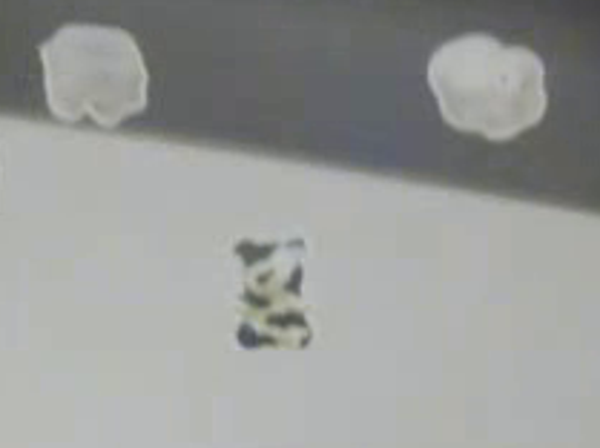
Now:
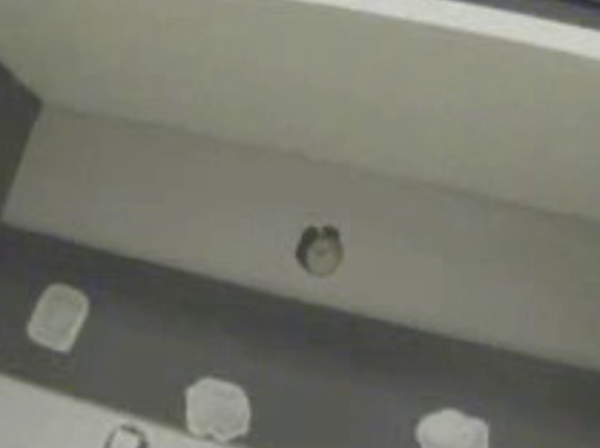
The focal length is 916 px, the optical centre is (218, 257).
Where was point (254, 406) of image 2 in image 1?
[152, 62]
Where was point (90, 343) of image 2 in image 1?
out of view
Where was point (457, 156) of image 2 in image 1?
out of view
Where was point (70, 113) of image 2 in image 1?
out of view
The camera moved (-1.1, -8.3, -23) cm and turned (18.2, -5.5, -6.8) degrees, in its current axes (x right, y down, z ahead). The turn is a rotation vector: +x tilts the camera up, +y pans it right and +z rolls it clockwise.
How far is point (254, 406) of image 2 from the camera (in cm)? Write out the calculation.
Match in image 1: (152, 62)
Lens distortion: too large to triangulate
Depth by eye: about 60.8 cm
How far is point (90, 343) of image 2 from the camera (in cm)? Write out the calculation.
Match in image 1: out of view, so can't triangulate
Depth by eye: about 64.5 cm
